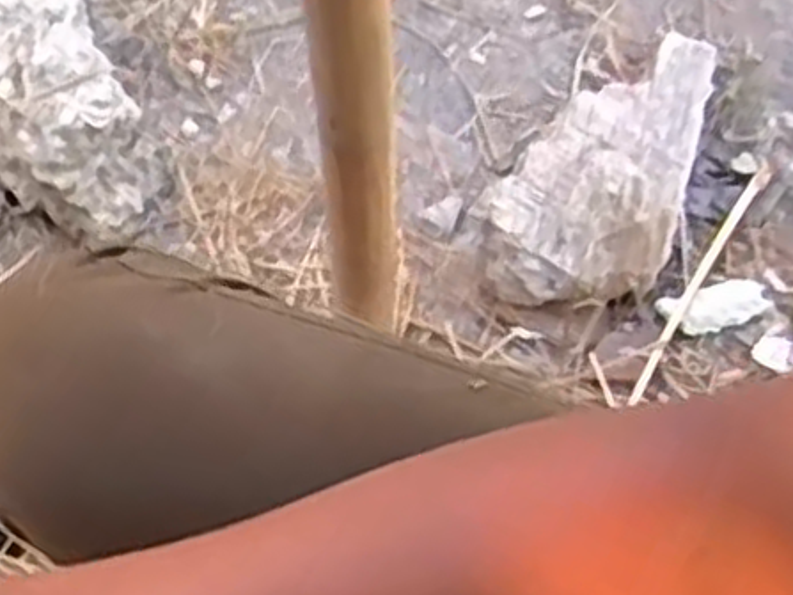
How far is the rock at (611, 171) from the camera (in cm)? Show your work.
Edges: (668, 33), (602, 304)
True size ~ 22.0 cm
Size in pixels = sqrt((668 - 602)**2 + (304 - 33)**2) = 279 px
Focal length ~ 1200 px
Depth = focal length * true size / size in pixels = 1200 * 22.0 / 279 = 94.6 cm
